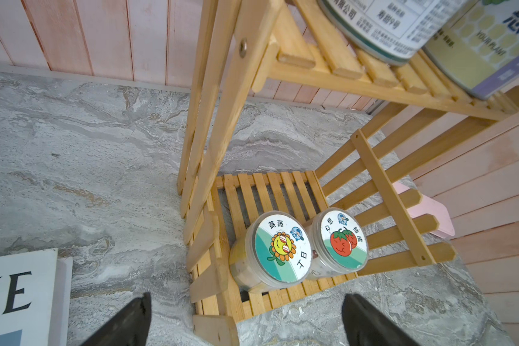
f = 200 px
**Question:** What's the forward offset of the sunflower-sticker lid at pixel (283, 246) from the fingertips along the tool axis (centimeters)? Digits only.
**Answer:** 12.1

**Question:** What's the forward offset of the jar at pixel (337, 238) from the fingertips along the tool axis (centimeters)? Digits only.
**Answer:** 14.9

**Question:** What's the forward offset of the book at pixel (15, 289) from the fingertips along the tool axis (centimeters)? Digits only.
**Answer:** 6.9

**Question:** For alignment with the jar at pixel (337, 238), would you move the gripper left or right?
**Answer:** right

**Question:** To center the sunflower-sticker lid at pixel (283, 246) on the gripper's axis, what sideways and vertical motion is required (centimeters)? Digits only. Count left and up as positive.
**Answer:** -4.2, -7.8

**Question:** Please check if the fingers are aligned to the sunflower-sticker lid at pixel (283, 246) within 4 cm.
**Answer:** no

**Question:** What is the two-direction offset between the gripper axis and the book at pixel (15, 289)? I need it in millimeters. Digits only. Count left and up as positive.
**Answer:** +220, -81

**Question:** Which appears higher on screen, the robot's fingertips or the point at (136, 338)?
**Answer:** the robot's fingertips

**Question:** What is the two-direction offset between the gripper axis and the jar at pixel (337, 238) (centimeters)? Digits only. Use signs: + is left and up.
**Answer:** -12.0, -9.2

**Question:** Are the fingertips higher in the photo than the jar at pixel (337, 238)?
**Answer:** no

